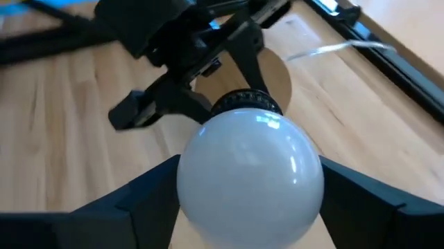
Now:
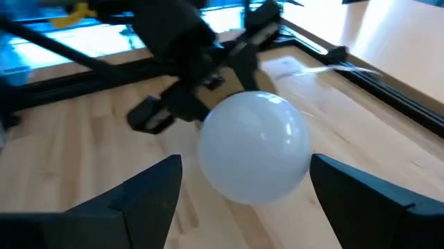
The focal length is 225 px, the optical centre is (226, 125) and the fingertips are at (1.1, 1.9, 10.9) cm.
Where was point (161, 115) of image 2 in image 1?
[149, 111]
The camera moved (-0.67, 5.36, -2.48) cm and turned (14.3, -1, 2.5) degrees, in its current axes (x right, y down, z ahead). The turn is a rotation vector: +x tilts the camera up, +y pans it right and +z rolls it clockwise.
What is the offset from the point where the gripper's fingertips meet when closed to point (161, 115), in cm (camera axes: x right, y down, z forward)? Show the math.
Same point in image 1: (149, 111)
Lens distortion: small
Without the rotation = (149, 111) rotated by (-14.3, 1, -2.5) degrees = (153, 171)
Parallax in y = 171 - 115 = 56 px
Pixels from centre = 171 - 125 = 46 px
Depth = (focal length * move down - pixels from centre * move ahead) / parallax = (225 * 5.36 - 46 * (-2.48)) / 56 = (1206 - (-114.08)) / 56 = 1320.08 / 56 = 23.6 cm
Right of the camera = (x - centre x) * depth / focal length = (161 - 226) * 23.6 / 225 = -6.8 cm
Down from the camera = (y - centre y) * depth / focal length = (115 - 125) * 23.6 / 225 = -1.0 cm
From the fingertips = (right, down, depth) - fingertips = (-6.8, -1.0, 23.6) - (1.1, 1.9, 10.9) = (-7.9, -2.9, 12.7) cm
If I closed now, would that point be between the fingertips? no
